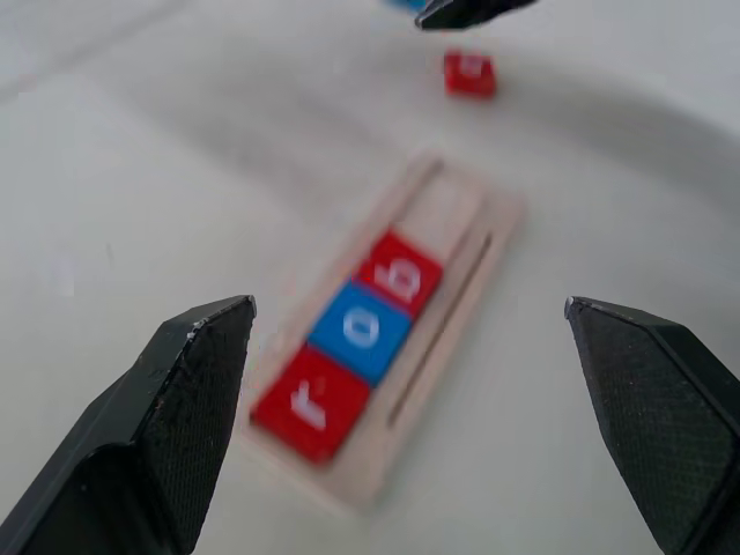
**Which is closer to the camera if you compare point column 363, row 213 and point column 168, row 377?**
Closer: point column 168, row 377

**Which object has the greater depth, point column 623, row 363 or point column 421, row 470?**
Point column 421, row 470 sits farther back.

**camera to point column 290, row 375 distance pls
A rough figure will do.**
Depth: 17 cm.

